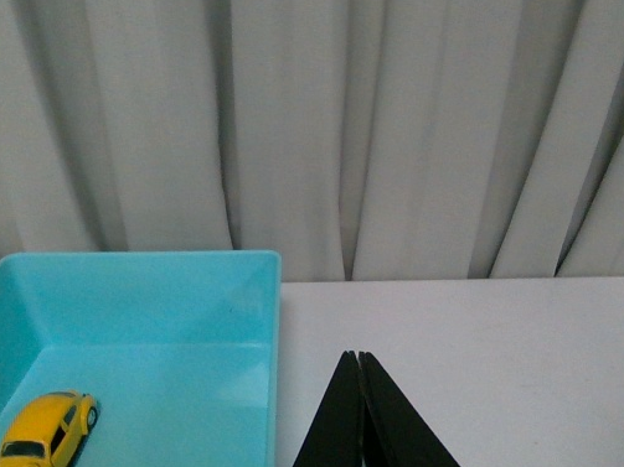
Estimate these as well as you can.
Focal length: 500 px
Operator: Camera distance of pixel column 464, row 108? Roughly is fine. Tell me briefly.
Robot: Somewhere near 463 millimeters.
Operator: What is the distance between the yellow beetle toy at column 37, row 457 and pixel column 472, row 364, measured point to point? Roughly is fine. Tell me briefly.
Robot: Around 367 millimeters, point to point.
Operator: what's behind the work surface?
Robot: Pale grey curtains hang behind it.
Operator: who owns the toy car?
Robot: Can't tell from the photo.
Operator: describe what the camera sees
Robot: A yellow toy car sits in a turquoise bin on a white surface, with pale curtains behind and a black pointed gripper at the bottom edge.
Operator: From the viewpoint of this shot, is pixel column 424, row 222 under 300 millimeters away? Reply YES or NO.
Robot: NO
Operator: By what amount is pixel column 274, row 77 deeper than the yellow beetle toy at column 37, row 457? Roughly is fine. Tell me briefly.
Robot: It's 122 millimeters deeper.
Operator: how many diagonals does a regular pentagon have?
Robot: A regular pentagon has five diagonals.
